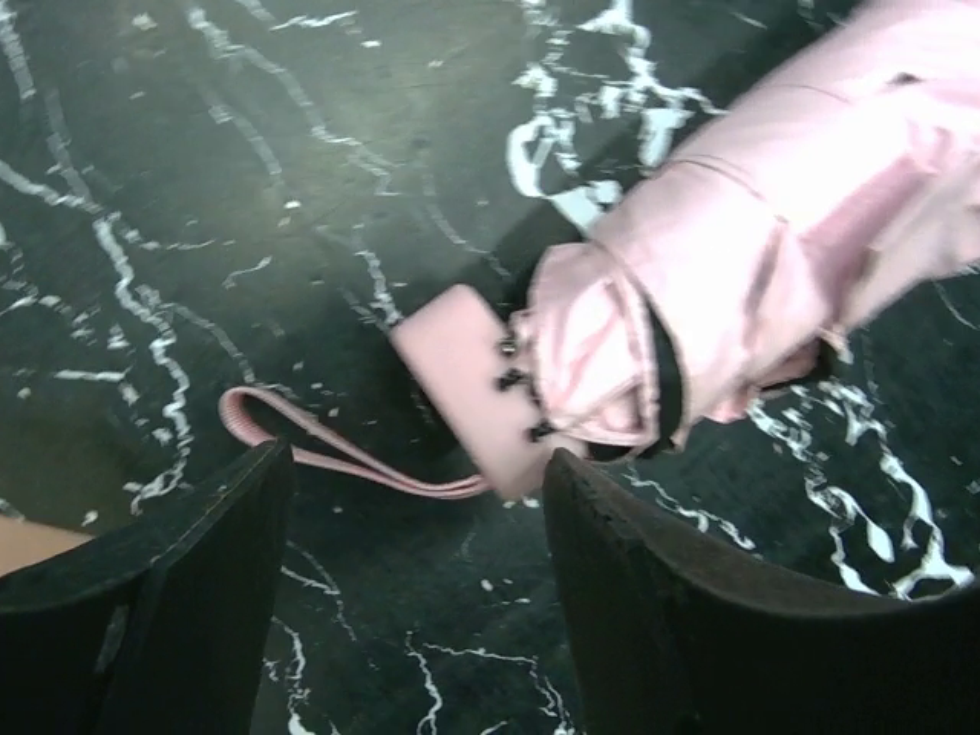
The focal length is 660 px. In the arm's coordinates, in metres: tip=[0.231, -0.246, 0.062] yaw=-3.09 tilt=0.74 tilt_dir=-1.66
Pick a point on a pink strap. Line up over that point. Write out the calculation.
Pink strap: pixel (374, 470)
Going straight down, the gripper lands at: (395, 412)
Error right in the picture ≈ -0.007 m
Error up in the picture ≈ -0.017 m
Picture right, in the arm's axes = (cos(yaw), sin(yaw)) = (cos(-3.09), sin(-3.09)) = (-0.999, -0.052)
Picture up, in the arm's axes = (-sin(yaw), cos(yaw)) = (0.052, -0.999)
Move = error right · picture right + error up · picture up = -0.007 · (-0.999, -0.052) + (-0.017) · (0.052, -0.999) = (0.006, 0.017) m
Goal = tip + move = (0.231, -0.246) + (0.006, 0.017) = (0.237, -0.229) m
Length of the move = √(0.006² + 0.017²) = 0.018 m
Lined up to begin with (within 0.02 m)? 0.018 < 0.02, so yes
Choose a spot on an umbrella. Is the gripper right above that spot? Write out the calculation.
Umbrella: pixel (882, 169)
Going straight down, the gripper lands at: (395, 412)
Error right in the picture ≈ 0.097 m
Error up in the picture ≈ 0.062 m
Picture right, in the arm's axes = (cos(yaw), sin(yaw)) = (cos(-3.09), sin(-3.09)) = (-0.999, -0.052)
Picture up, in the arm's axes = (-sin(yaw), cos(yaw)) = (0.052, -0.999)
Move = error right · picture right + error up · picture up = 0.097 · (-0.999, -0.052) + 0.062 · (0.052, -0.999) = (-0.094, -0.067) m
Goal = tip + move = (0.231, -0.246) + (-0.094, -0.067) = (0.137, -0.313) m
Length of the move = √((-0.094)² + (-0.067)²) = 0.115 m
Lined up (within 0.02 m)? 0.115 ≥ 0.02, so no
